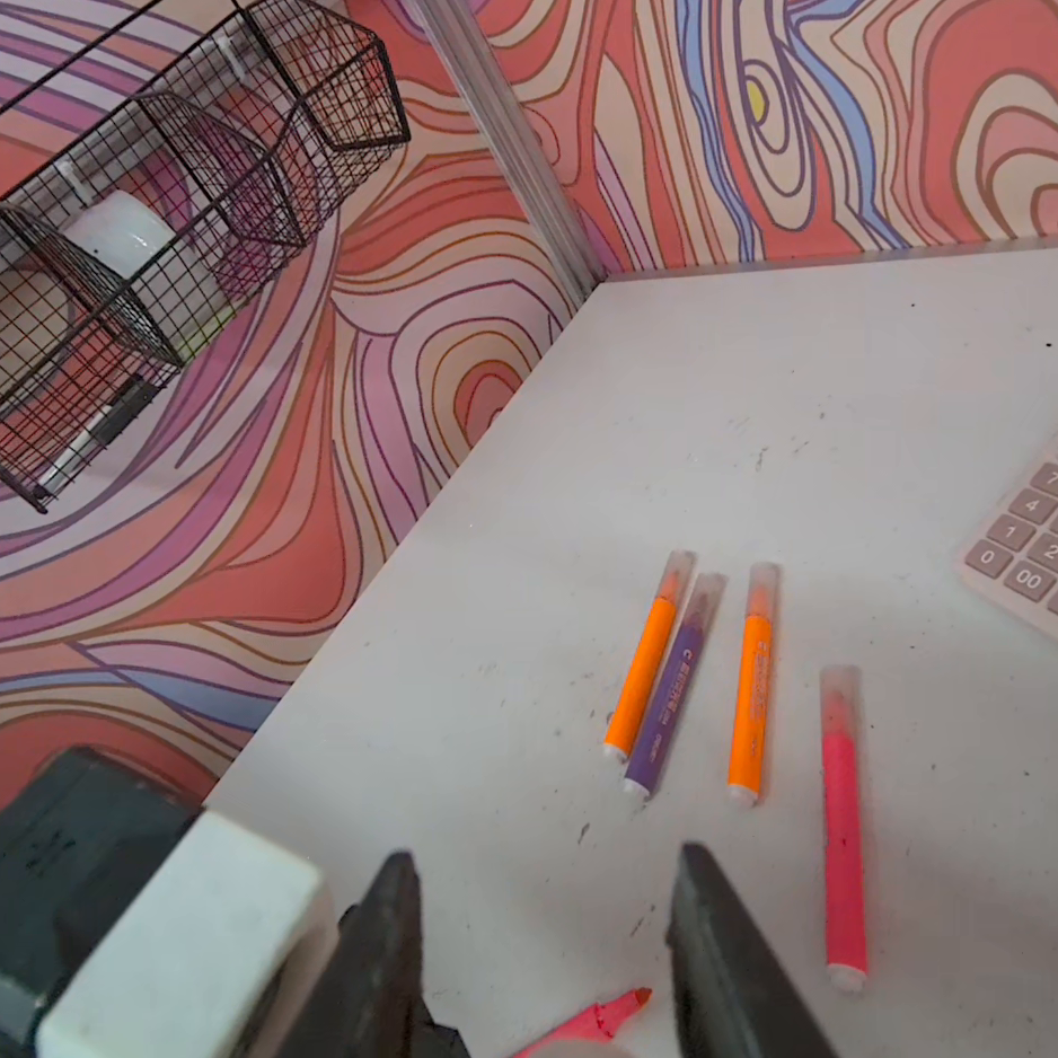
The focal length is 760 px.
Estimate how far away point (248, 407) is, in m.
0.667
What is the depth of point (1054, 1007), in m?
0.272
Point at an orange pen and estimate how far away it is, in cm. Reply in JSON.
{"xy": [662, 615], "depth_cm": 46.9}
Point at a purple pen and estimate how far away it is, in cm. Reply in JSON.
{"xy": [655, 737], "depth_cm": 41.7}
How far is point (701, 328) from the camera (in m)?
0.680
